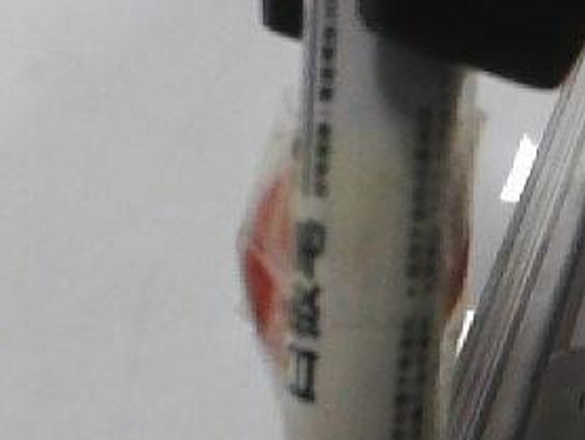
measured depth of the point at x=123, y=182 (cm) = 26.2
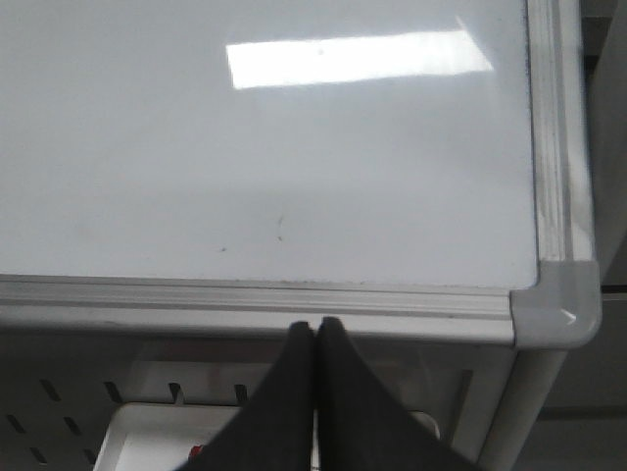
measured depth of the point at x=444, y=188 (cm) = 19.1
